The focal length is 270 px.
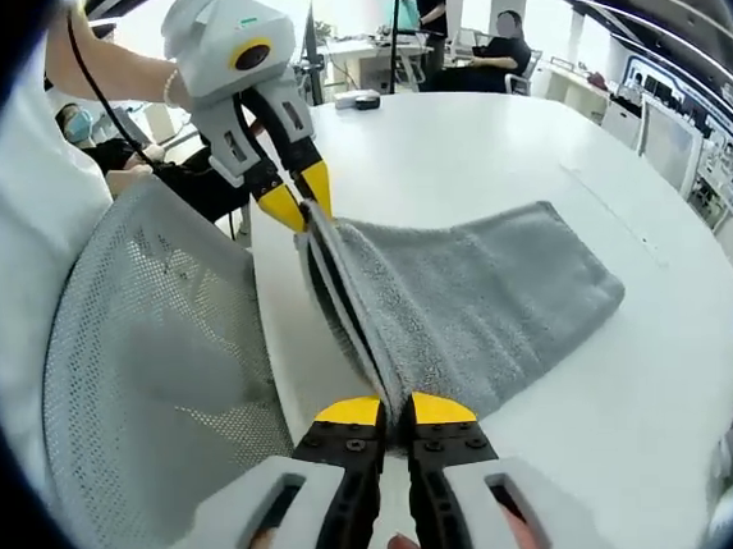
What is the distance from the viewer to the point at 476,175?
375mm

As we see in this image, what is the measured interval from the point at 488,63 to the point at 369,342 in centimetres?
233.0

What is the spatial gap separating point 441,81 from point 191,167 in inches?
77.72

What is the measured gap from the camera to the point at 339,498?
0.046 m

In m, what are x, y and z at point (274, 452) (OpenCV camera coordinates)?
(-0.076, 0.140, 0.173)

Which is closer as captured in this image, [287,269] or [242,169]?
[242,169]

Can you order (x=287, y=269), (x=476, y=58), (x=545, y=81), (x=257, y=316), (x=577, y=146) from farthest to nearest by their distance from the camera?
(x=545, y=81), (x=476, y=58), (x=577, y=146), (x=287, y=269), (x=257, y=316)

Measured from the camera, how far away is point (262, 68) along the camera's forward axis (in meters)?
0.133

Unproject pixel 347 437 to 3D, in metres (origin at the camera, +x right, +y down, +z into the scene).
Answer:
(-0.007, 0.052, 0.075)

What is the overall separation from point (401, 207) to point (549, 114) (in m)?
0.767

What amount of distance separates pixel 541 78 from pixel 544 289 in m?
3.327

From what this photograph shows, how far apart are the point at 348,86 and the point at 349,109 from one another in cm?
281.9

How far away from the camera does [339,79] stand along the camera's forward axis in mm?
2874

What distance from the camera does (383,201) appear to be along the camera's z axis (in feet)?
1.121

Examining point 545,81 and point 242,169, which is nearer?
point 242,169

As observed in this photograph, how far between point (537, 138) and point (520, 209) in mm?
348

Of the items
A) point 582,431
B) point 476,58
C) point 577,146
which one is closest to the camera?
point 582,431

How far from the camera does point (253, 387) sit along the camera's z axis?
0.208m

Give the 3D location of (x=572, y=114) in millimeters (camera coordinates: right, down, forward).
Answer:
(771, -623, 672)

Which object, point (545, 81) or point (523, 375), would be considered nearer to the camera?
point (523, 375)

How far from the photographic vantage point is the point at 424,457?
0.063 metres

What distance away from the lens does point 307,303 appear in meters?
0.259

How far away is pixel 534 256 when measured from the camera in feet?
0.865
